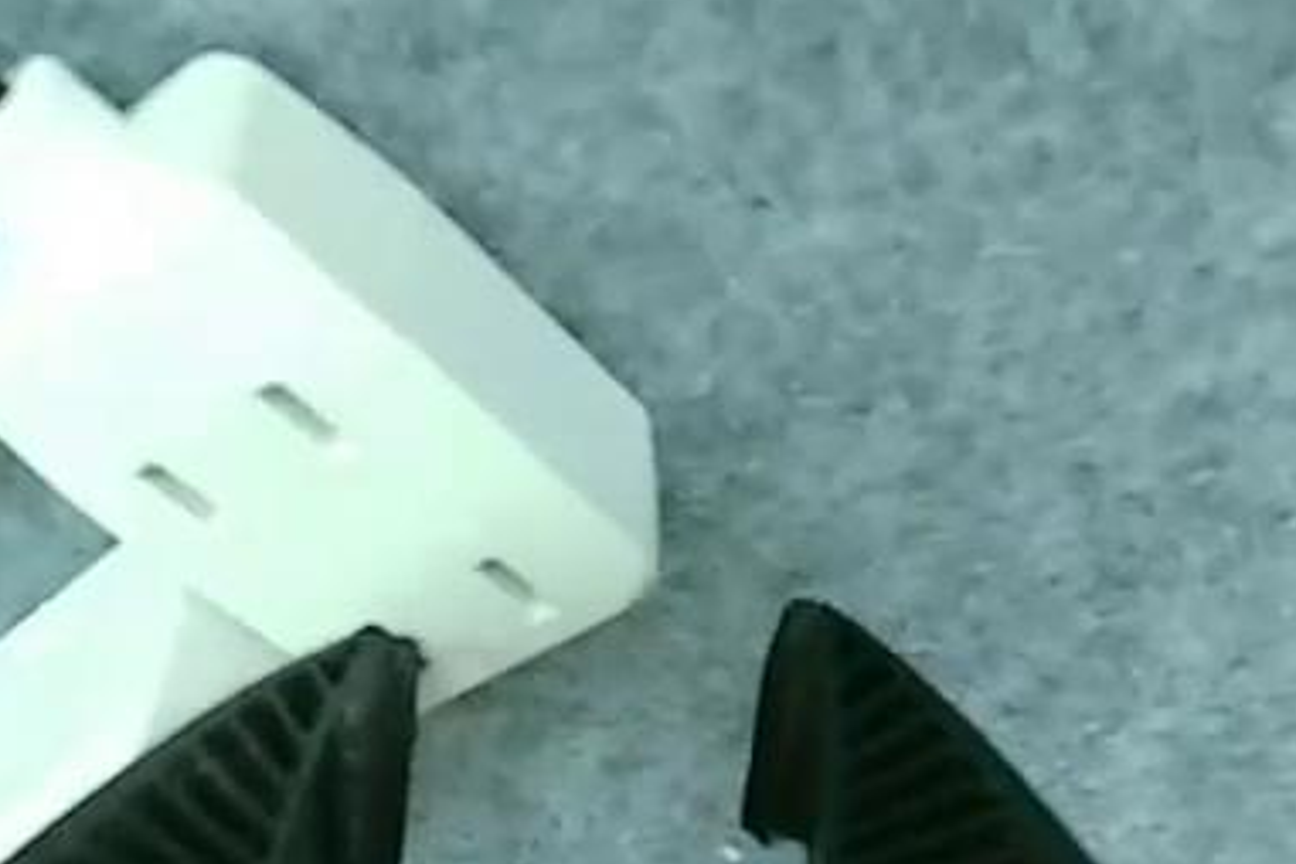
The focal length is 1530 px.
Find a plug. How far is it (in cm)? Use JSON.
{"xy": [219, 321], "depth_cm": 13.3}
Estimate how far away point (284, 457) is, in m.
0.142
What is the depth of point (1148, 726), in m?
0.201
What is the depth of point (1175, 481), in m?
0.180
